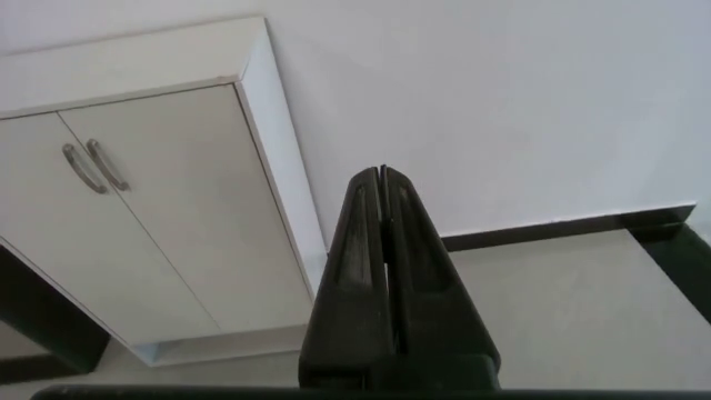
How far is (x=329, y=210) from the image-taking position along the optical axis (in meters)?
1.058

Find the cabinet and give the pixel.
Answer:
[167, 190]
